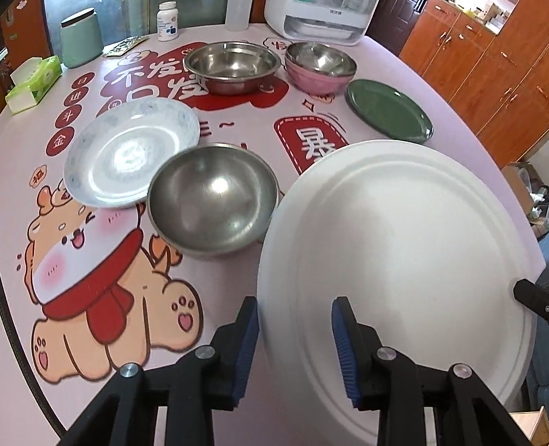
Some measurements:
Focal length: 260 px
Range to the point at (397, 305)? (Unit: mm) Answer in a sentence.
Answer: I'd say 152 mm.
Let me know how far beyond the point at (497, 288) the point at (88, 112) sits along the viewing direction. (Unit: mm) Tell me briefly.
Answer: 172 mm.
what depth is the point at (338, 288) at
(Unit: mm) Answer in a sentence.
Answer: The depth is 147 mm.
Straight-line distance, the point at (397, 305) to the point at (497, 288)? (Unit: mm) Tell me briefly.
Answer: Estimated: 99 mm.
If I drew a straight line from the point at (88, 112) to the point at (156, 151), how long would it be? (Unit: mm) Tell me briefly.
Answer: Somewhere around 195 mm.
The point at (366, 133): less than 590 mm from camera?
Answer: Yes
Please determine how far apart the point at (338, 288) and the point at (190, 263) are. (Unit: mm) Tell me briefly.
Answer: Around 146 mm, point to point.
